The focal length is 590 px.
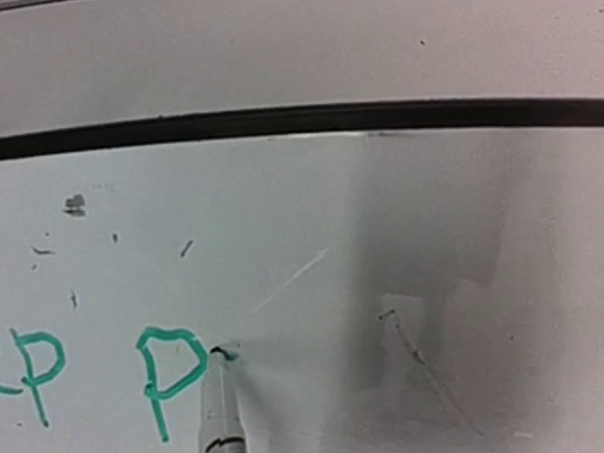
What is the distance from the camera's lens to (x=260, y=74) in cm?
45.4

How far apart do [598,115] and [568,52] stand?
0.362 metres

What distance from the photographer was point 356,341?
0.451ft

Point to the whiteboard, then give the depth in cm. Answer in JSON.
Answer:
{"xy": [512, 318], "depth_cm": 12.9}

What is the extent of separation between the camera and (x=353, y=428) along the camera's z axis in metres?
0.147

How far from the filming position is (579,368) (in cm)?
13.0

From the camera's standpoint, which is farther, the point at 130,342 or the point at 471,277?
the point at 130,342

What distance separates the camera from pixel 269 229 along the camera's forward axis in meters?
0.130

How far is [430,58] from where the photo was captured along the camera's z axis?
1.424ft

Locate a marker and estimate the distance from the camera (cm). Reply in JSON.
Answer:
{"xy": [218, 441], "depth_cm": 11.2}

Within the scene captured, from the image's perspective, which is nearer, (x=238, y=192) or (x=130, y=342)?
(x=238, y=192)

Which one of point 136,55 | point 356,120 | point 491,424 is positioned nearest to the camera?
point 356,120

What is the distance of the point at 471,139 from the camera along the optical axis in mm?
115

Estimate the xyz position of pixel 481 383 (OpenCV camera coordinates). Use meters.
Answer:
(0.044, 0.038, 0.136)

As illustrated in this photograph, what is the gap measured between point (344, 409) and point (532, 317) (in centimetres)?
5.2

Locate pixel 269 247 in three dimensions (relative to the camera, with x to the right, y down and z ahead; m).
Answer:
(-0.007, 0.005, 0.132)

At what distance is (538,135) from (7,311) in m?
0.144

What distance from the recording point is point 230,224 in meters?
0.131

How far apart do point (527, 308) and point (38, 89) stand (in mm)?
502
